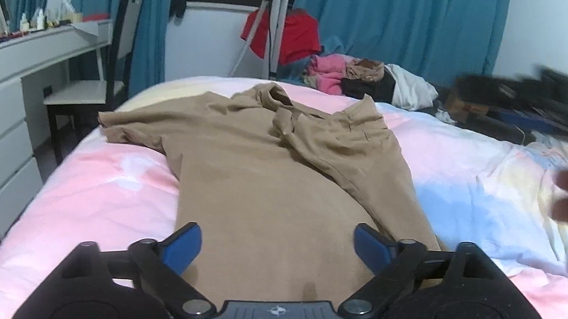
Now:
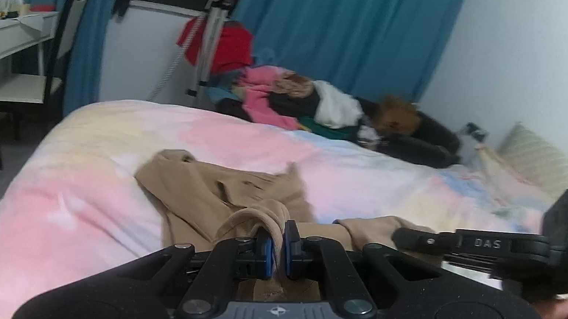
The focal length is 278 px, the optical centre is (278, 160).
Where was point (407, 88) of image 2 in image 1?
[477, 66]
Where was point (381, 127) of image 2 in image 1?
[454, 111]
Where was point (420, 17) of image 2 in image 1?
out of view
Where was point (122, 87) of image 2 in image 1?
hidden
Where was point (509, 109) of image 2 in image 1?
out of view
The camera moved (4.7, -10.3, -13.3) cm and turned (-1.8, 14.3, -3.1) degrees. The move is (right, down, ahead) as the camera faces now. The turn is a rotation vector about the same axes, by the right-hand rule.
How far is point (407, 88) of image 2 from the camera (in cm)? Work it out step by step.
In image 1: (477, 66)
Lens distortion: too large to triangulate
Estimated depth: about 202.8 cm
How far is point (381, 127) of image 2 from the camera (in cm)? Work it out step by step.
In image 1: (454, 111)
Lens distortion: too large to triangulate
Estimated depth: about 190.7 cm
